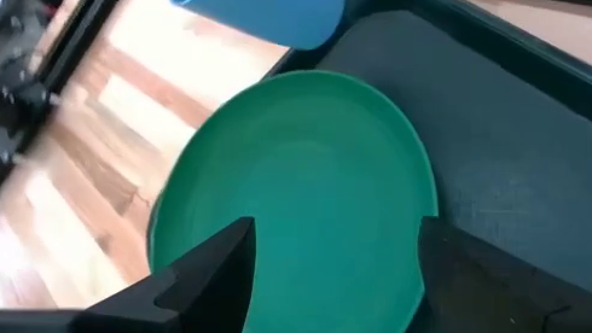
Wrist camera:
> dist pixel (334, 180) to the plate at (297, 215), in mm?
42 millimeters
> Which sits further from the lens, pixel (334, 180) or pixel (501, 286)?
pixel (334, 180)
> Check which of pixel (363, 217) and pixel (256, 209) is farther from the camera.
pixel (256, 209)
